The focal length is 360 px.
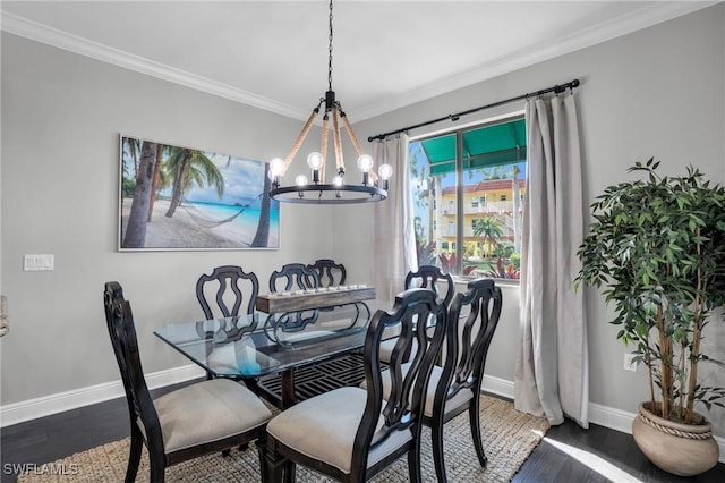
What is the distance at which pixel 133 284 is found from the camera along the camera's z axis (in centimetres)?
300

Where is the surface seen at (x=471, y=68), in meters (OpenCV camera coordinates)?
(0.95, -1.49, 3.11)

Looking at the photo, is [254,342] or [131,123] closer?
[254,342]

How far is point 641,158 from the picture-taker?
2402 millimetres

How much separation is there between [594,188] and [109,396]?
4.04 meters

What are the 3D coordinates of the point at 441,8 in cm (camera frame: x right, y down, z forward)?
(51, -150, 232)

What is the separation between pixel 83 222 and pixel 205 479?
6.92 ft

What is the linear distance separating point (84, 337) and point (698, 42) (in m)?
4.70

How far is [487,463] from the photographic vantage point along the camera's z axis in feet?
6.81

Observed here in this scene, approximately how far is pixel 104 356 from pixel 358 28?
3186mm

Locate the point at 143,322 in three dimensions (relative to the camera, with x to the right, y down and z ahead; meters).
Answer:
(-1.86, 0.69, 3.05)

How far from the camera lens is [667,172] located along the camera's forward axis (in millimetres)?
2316

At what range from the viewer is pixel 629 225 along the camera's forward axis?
2.02m

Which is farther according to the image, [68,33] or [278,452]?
[68,33]

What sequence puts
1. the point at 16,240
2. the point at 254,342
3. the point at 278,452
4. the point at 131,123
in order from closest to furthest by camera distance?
1. the point at 278,452
2. the point at 254,342
3. the point at 16,240
4. the point at 131,123

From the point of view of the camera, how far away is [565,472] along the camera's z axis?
6.62 feet

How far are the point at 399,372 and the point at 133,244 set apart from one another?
263 centimetres

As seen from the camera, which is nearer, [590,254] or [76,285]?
[590,254]

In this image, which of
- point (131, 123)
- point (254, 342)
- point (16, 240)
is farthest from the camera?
point (131, 123)

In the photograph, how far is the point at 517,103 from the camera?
2.96 m

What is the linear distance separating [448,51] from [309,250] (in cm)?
253

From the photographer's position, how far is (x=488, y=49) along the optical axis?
2801mm

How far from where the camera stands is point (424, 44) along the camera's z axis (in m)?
2.74
